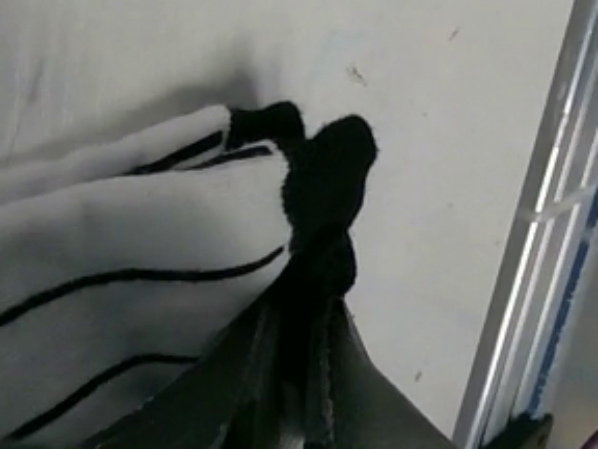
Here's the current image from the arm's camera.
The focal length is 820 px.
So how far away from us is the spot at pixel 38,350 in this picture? 108 millimetres.
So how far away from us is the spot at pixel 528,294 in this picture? 302 millimetres.
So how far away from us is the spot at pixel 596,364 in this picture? 456 millimetres.
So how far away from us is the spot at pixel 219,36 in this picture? 124 millimetres.
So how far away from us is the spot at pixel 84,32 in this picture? 104 millimetres.
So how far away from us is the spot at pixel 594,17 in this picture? 259 millimetres.
